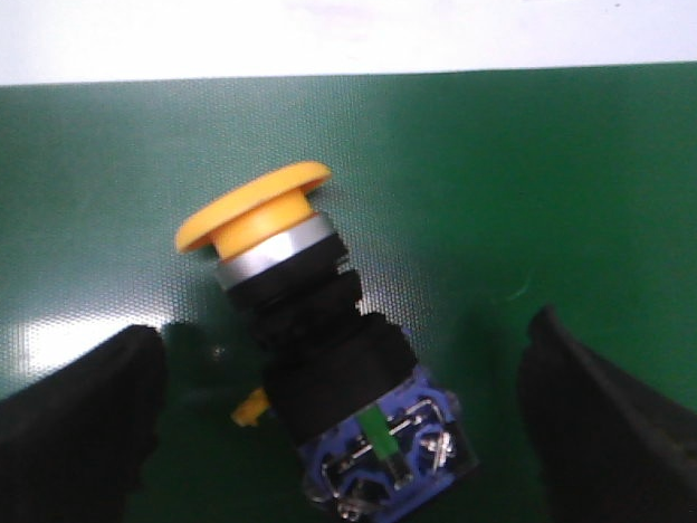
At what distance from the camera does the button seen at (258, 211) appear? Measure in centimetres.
12.4
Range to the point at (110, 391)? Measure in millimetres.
90
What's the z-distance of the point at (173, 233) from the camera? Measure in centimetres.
14.7
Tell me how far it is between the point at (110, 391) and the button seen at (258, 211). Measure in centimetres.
5.0
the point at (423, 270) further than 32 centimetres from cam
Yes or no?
no
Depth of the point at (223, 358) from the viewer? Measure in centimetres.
14.6
